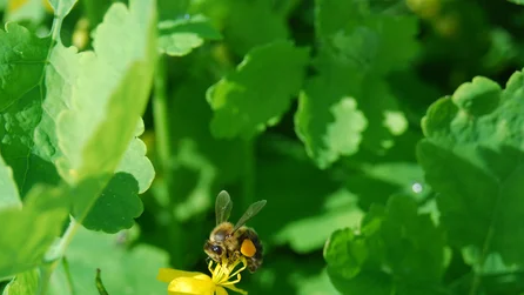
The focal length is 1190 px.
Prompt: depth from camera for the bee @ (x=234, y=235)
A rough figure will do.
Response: approx. 26 cm

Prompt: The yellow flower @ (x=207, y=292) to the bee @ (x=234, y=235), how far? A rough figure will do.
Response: approx. 3 cm

